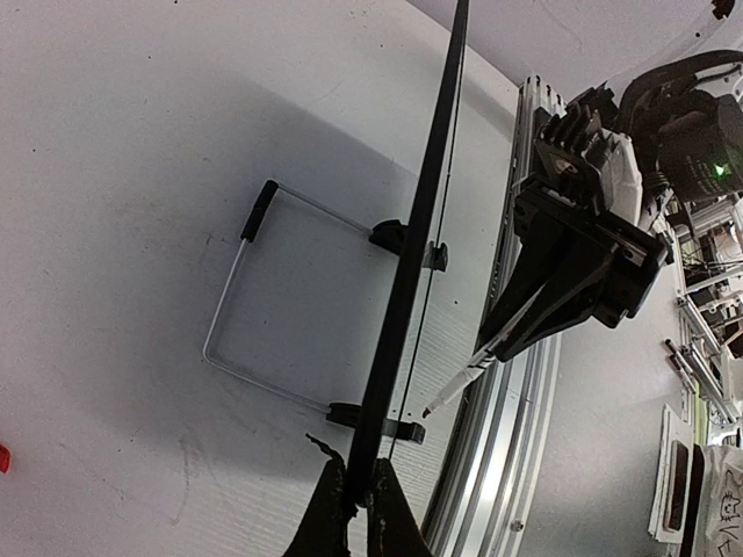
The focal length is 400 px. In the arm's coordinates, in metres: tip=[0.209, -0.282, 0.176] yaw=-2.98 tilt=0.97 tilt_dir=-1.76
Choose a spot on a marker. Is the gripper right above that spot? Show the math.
Marker: at (464, 377)
Going straight down, the gripper lands at: (244, 451)
Gap right in the image ≈ 0.092 m
Gap up in the image ≈ 0.042 m
Image right, in the arm's axes = (cos(yaw), sin(yaw)) = (cos(-2.98), sin(-2.98)) = (-0.987, -0.161)
Image up, in the arm's axes = (-sin(yaw), cos(yaw)) = (0.161, -0.987)
Move = gap right * image right + gap up * image up = 0.092 * (-0.987, -0.161) + 0.042 * (0.161, -0.987) = (-0.084, -0.056) m
Target = tip + move = (0.209, -0.282) + (-0.084, -0.056) = (0.125, -0.338) m
Distance to move = sqrt((-0.084)^2 + (-0.056)^2) = 0.101 m
Lined up (within 0.02 m)? 0.101 >= 0.02, so no
